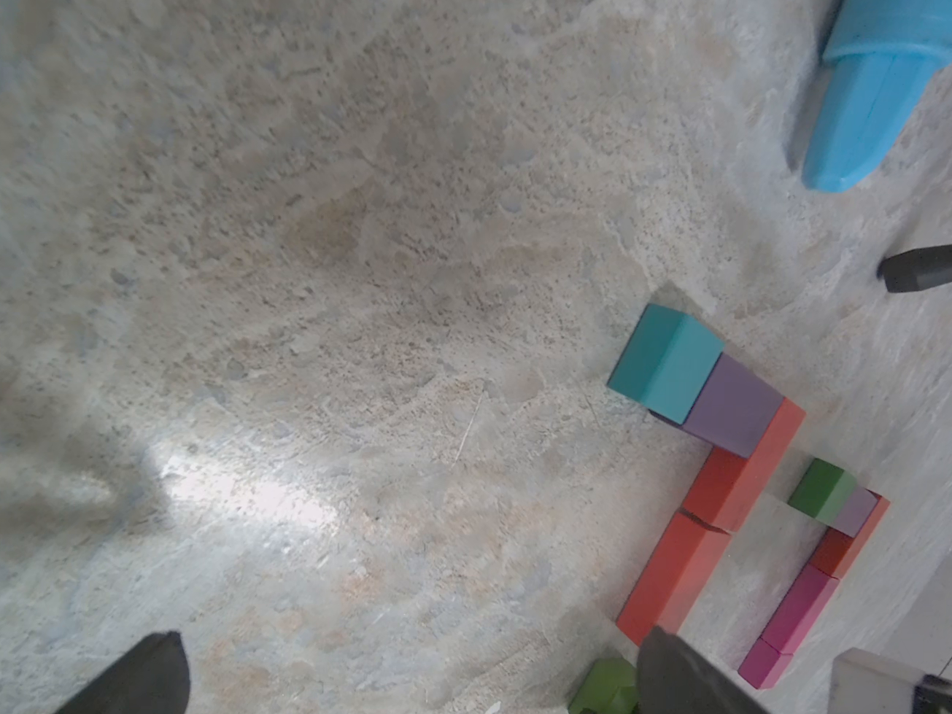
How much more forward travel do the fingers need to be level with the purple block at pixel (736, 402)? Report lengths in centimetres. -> 9.6
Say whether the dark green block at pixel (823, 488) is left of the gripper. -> nope
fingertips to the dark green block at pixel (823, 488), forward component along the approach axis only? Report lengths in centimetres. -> 15.2
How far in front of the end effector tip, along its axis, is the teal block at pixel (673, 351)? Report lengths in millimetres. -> 78
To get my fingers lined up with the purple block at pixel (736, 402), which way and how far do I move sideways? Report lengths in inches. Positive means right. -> 4.8
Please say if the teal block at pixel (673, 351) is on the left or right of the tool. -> right
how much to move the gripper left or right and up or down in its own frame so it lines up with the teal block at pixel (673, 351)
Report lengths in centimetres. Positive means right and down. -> [8.2, -2.4]
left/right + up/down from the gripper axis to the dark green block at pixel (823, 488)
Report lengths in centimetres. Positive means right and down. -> [22.7, 8.8]
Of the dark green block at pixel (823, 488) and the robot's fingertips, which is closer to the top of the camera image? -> the dark green block at pixel (823, 488)
